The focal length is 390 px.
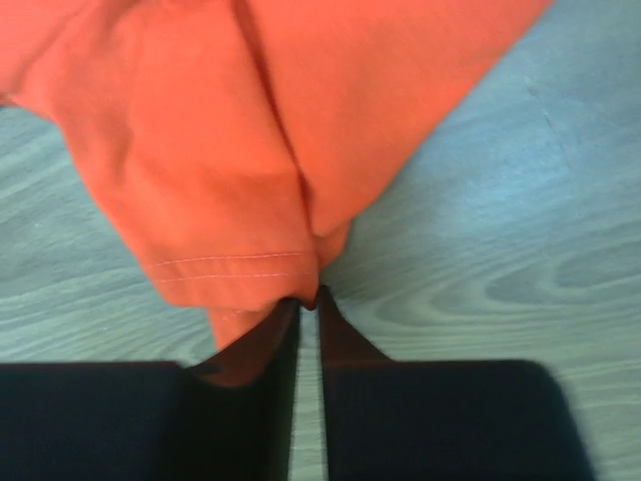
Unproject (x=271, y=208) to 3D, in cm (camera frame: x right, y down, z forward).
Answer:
(-1.7, -1.1, 13.1)

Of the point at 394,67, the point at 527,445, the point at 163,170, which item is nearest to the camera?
the point at 527,445

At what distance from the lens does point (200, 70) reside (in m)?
0.120

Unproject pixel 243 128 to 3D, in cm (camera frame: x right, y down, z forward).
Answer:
(-2.5, -3.6, 12.4)

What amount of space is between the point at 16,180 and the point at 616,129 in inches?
8.20

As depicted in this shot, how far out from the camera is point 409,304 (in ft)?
0.491

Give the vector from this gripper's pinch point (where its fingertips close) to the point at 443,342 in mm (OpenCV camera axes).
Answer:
(53, 20, 6)

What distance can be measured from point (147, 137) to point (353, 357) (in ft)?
0.328

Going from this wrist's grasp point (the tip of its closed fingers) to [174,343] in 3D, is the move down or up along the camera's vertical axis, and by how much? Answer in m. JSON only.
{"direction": "down", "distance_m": 0.025}

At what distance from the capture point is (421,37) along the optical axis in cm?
10.9

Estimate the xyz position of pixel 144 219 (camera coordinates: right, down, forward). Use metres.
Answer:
(-0.065, -0.008, 0.142)

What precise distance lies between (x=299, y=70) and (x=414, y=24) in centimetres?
3.5

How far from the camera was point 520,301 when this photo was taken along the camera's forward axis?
143 millimetres

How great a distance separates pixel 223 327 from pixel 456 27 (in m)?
0.132

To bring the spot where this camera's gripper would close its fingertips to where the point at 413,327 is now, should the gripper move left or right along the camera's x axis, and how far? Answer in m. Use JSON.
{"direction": "right", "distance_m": 0.041}

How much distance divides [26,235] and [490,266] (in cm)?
18.4

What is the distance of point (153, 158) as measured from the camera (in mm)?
132

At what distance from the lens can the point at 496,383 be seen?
32 millimetres

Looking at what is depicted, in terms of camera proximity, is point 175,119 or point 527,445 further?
point 175,119

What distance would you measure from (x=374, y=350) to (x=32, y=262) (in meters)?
0.158

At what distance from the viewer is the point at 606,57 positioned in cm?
10.7

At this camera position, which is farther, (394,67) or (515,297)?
(515,297)

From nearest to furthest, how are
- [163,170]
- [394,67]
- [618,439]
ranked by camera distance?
[394,67] → [163,170] → [618,439]

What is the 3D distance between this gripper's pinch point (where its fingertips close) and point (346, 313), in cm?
1.8

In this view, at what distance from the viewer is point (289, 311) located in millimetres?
117

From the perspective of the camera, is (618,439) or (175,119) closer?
(175,119)

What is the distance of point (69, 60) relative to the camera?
123 millimetres
